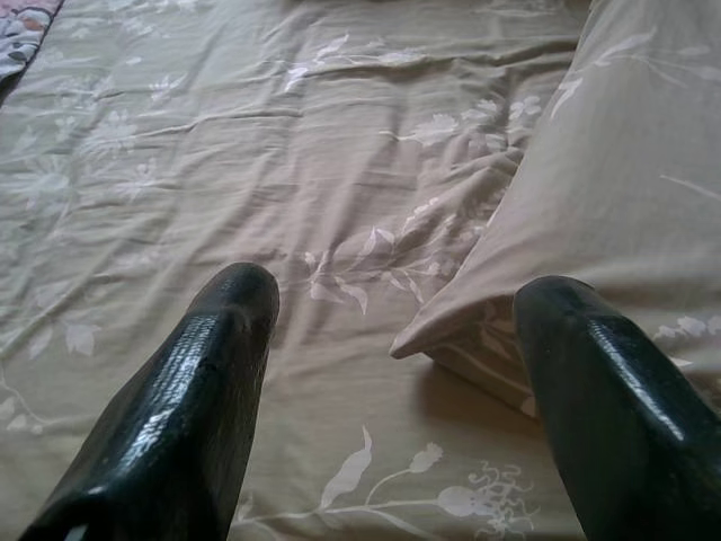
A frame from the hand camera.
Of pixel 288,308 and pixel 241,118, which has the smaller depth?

Pixel 288,308.

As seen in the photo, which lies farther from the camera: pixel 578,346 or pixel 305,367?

Pixel 305,367.

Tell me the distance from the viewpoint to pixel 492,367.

Approximately 38.6 centimeters.

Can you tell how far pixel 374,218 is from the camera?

Approximately 51.0 centimeters.

